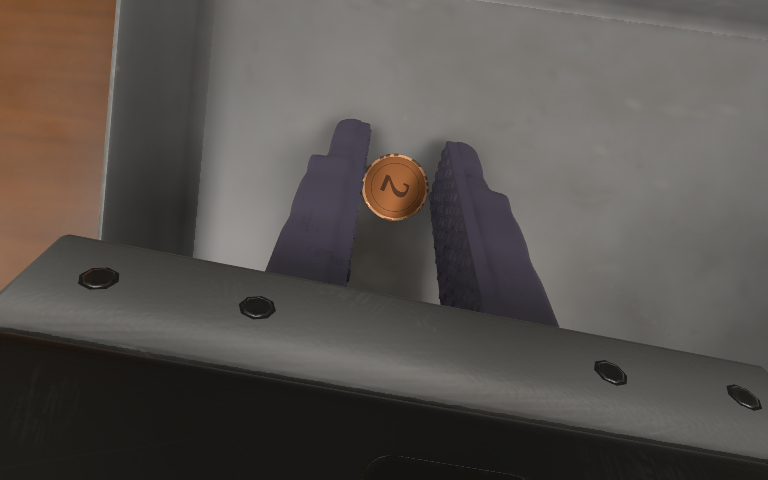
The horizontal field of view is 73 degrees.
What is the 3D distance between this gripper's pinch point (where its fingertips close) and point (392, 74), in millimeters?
33

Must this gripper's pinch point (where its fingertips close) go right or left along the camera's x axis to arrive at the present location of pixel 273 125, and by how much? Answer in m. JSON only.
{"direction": "left", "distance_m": 0.046}

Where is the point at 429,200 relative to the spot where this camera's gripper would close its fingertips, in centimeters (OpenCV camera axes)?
(1.1, 1.3, 0.8)

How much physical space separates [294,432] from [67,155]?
6.90 inches

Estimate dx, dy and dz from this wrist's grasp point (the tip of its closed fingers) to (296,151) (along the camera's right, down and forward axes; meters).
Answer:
(-0.038, -0.005, 0.003)

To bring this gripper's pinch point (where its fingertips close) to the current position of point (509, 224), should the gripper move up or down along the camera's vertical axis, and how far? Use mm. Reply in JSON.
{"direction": "down", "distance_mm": 24}

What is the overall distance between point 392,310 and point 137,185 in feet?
0.355

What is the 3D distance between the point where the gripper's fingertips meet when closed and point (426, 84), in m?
0.032

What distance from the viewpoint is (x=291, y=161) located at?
0.613 feet

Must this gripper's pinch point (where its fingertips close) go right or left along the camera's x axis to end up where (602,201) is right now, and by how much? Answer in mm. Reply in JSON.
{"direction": "right", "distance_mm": 77}

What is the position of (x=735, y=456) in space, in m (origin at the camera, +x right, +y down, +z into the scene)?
(0.045, 0.028, 0.066)

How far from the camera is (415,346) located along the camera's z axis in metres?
0.069

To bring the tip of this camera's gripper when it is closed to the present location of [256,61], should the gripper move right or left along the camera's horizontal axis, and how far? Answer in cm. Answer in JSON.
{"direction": "left", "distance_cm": 5.2}

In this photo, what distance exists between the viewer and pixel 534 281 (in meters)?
0.110

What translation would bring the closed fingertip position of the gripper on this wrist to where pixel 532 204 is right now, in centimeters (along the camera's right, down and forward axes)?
(5.0, 1.4, 1.0)

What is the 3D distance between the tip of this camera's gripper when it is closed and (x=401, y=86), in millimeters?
29

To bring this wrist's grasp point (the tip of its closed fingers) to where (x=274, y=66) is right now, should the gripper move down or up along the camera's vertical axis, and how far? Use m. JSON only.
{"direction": "up", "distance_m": 0.035}

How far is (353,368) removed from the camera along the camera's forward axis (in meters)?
0.064

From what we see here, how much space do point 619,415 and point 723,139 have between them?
0.177m

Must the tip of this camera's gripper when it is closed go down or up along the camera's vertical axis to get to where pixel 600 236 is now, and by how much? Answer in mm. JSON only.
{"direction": "down", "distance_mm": 26}
